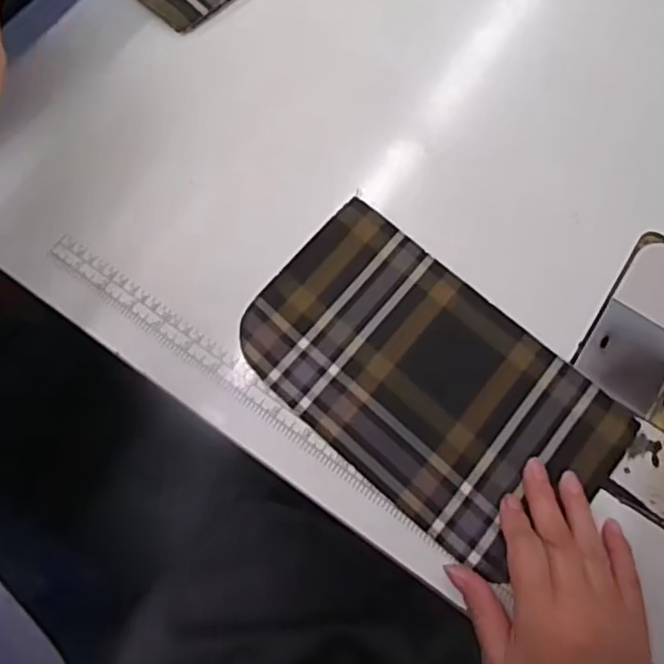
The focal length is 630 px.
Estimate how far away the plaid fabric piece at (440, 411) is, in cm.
42.3
